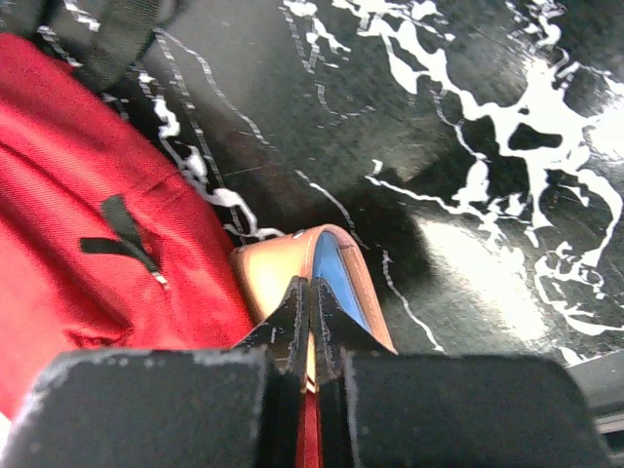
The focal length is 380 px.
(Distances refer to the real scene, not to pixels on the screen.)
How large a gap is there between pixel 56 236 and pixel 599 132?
0.254 meters

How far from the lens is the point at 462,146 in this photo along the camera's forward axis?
0.498 ft

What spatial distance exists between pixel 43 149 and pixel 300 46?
14.2cm

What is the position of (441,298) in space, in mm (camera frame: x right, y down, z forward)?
(60, 29, 183)

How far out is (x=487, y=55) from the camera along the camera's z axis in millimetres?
135

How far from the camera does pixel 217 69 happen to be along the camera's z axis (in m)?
0.199

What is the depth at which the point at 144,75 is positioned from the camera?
0.228 meters

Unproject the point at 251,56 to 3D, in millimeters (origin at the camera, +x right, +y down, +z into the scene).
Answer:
(-32, -89, 186)

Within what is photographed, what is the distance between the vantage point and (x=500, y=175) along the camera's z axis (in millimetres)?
149

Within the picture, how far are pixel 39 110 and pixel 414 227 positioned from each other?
207 millimetres

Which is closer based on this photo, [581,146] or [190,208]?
[581,146]

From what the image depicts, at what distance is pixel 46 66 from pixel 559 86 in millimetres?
274

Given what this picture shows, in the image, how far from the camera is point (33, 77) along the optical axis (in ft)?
0.732

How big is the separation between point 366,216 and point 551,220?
0.078 m

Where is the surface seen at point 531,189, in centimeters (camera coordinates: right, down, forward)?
(8.3, -1.9, 14.5)

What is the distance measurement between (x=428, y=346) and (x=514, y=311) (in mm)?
49

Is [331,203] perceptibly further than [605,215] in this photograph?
Yes

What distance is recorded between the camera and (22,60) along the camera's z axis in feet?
0.764

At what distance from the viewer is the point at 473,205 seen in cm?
15.8

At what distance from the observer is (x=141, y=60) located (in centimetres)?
22.5
